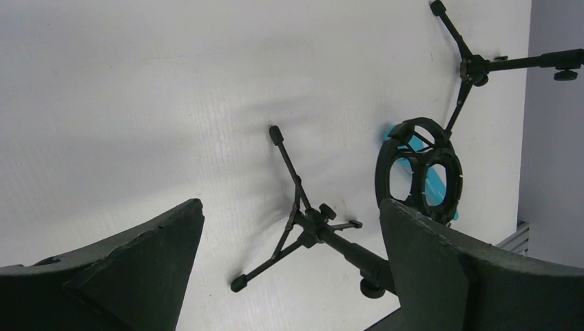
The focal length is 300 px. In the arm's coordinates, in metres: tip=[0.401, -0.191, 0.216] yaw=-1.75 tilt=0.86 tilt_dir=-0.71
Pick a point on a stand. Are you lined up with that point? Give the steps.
Stand: at (310, 224)
Spot straight below the gripper: (201, 160)
Error right in the image ≈ 0.099 m
Error up in the image ≈ -0.069 m
Image right, in the arm's axes = (cos(yaw), sin(yaw)) = (cos(-1.75), sin(-1.75)) = (-0.178, -0.984)
Image up, in the arm's axes = (-sin(yaw), cos(yaw)) = (0.984, -0.178)
Move = error right * image right + error up * image up = 0.099 * (-0.178, -0.984) + (-0.069) * (0.984, -0.178) = (-0.086, -0.085) m
Goal = tip + move = (0.401, -0.191) + (-0.086, -0.085) = (0.315, -0.276) m
Length of the move = sqrt((-0.086)^2 + (-0.085)^2) = 0.121 m
Lined up (within 0.02 m)? 0.121 >= 0.02, so no
